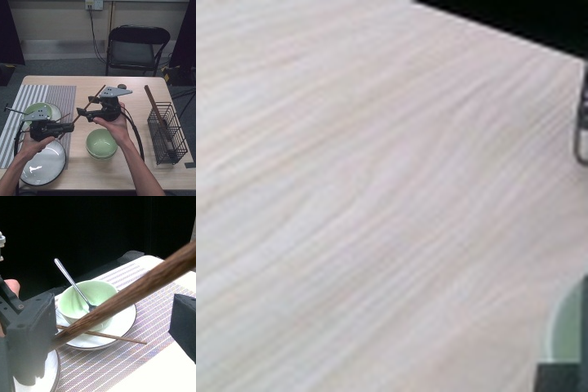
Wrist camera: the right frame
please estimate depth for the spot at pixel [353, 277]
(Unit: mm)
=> 364 mm
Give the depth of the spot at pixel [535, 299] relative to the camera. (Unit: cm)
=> 35.6 cm
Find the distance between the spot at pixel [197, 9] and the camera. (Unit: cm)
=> 60.9 cm
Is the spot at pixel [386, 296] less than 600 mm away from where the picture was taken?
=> Yes
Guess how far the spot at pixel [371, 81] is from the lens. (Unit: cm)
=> 53.5 cm
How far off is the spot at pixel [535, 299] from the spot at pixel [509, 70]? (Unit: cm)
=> 25.7 cm
